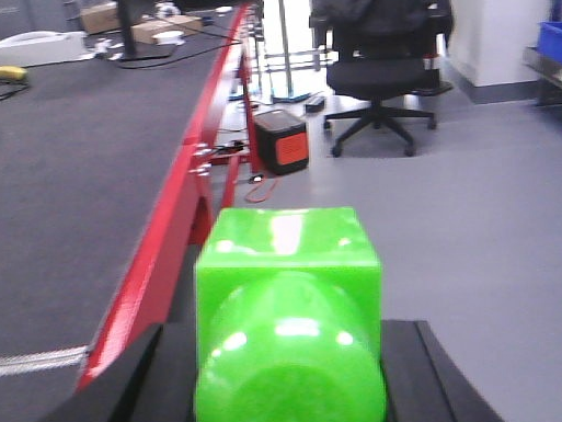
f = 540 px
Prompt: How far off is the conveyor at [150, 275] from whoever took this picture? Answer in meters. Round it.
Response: About 0.77m.

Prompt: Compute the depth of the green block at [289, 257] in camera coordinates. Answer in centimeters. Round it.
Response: About 10cm.

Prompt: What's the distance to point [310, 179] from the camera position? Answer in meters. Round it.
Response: About 2.59m.

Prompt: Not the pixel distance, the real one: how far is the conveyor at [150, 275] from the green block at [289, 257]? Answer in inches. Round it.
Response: About 27in.

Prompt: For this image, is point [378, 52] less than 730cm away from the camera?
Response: Yes.

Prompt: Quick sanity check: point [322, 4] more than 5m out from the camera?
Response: No.

